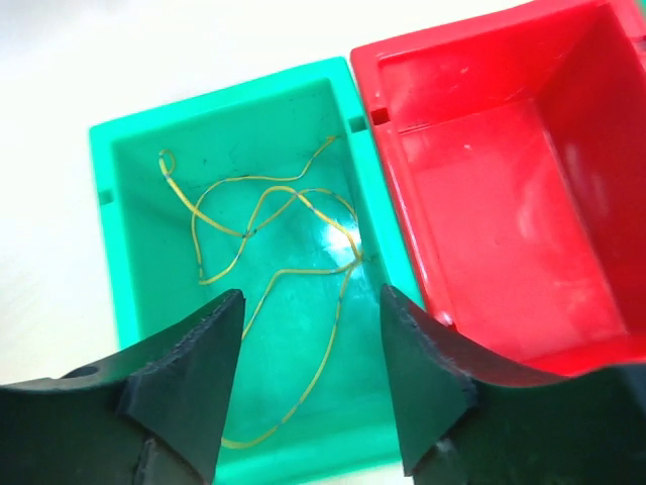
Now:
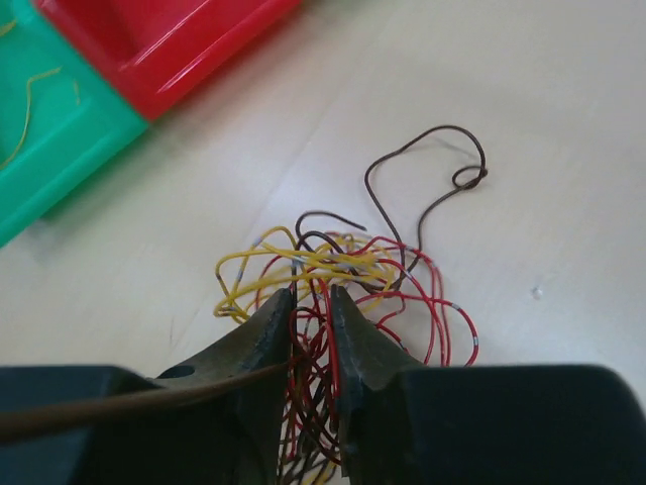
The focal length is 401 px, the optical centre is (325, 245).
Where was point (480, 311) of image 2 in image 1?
out of view
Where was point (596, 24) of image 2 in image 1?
out of view
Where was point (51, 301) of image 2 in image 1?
out of view
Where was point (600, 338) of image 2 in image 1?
out of view
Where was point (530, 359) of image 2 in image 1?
out of view
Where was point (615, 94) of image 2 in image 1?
out of view
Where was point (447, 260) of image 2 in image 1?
out of view
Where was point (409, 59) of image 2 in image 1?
out of view
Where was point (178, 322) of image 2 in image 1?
out of view
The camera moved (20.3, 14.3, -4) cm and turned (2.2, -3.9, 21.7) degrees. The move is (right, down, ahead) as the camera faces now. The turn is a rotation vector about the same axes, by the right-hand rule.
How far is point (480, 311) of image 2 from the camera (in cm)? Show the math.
In image 1: out of view, so can't triangulate
Depth ≈ 18.6 cm
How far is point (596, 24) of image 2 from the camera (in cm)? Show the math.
In image 1: out of view, so can't triangulate
Depth ≈ 19.3 cm
